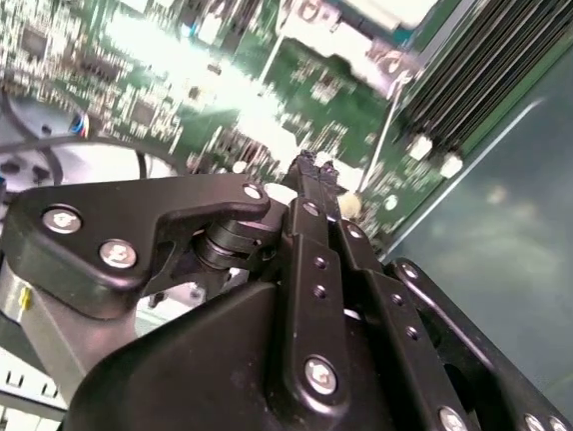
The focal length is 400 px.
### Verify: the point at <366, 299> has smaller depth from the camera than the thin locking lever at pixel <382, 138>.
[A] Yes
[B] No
A

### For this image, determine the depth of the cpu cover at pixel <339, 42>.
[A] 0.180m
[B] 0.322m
A

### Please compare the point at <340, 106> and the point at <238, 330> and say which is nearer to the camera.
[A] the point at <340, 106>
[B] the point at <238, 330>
B

